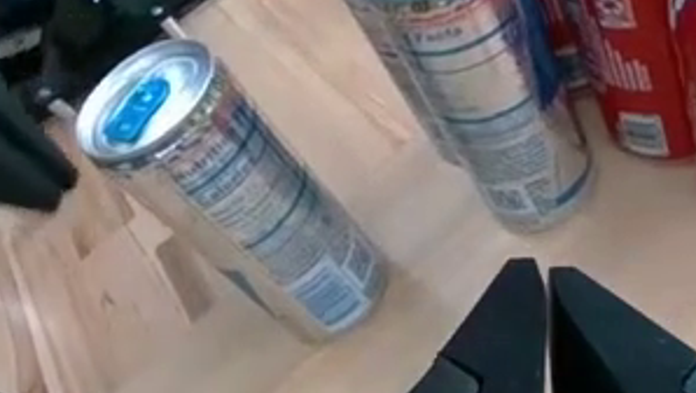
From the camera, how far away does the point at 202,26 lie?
646 mm

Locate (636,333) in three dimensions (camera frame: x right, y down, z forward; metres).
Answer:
(0.031, 0.015, 0.077)

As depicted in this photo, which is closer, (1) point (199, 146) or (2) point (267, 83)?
(1) point (199, 146)

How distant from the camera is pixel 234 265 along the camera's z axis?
302mm

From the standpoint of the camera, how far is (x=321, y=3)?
1.931 ft

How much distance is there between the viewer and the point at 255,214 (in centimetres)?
28.3

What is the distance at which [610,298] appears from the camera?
88 millimetres

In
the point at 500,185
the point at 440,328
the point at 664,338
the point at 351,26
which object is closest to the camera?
the point at 664,338

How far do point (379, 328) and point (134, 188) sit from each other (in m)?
0.12

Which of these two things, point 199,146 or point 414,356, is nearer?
point 199,146

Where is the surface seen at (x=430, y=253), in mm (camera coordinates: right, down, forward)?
(38, 26, 343)

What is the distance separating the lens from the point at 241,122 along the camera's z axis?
27.0 centimetres

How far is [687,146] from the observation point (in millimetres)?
293

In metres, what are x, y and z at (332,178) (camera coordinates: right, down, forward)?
(-0.007, -0.011, 0.466)

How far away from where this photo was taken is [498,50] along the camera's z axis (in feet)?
0.75

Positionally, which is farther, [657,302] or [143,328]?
[143,328]

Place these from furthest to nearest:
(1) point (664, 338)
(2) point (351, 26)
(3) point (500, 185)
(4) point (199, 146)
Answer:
1. (2) point (351, 26)
2. (3) point (500, 185)
3. (4) point (199, 146)
4. (1) point (664, 338)

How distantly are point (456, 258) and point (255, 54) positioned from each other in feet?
1.00

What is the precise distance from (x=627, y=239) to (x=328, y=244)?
0.12m

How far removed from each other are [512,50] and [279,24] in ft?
1.27

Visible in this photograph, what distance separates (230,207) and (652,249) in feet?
0.54

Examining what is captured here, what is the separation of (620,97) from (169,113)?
0.17 meters

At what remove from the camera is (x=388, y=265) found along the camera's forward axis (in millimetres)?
351
